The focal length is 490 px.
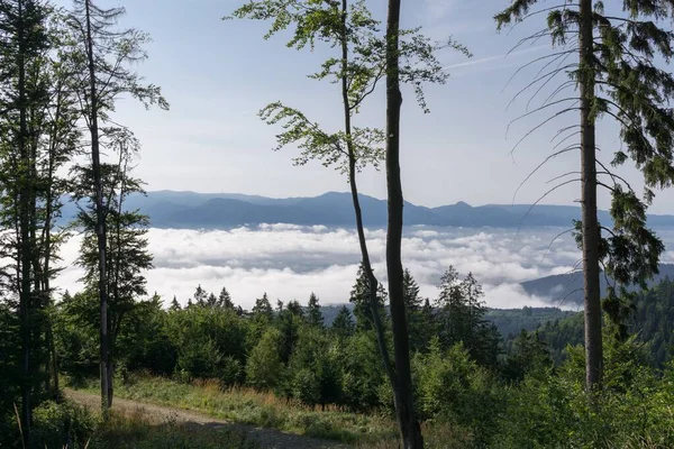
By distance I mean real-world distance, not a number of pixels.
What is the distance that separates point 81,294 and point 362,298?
16853 mm

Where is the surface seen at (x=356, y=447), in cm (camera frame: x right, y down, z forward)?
(47, 536, 1178)

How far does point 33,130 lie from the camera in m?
14.4

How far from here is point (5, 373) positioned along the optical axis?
11570 millimetres

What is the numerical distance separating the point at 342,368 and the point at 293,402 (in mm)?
2765

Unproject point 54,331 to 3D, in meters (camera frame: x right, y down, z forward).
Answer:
(-9.47, 3.60, 16.42)

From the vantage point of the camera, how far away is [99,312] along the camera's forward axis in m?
16.9

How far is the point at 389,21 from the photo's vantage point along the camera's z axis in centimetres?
854

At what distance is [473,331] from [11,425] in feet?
153

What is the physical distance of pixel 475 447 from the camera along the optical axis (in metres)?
10.2

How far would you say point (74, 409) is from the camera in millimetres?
13938

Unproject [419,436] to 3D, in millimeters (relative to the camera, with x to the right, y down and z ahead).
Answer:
(1374, 3525, 8156)

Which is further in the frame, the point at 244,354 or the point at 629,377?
the point at 244,354

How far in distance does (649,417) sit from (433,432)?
8.00 metres

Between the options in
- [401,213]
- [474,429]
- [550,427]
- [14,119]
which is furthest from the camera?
[14,119]

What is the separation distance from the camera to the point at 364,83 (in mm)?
8648

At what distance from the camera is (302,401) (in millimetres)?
20562

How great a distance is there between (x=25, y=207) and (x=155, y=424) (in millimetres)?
7122

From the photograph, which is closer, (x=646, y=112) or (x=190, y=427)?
(x=646, y=112)

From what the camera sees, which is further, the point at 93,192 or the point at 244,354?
the point at 244,354

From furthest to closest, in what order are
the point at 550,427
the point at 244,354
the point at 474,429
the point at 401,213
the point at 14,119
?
1. the point at 244,354
2. the point at 14,119
3. the point at 474,429
4. the point at 401,213
5. the point at 550,427

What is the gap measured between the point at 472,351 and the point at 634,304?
40.5 m

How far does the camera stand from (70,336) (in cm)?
2870
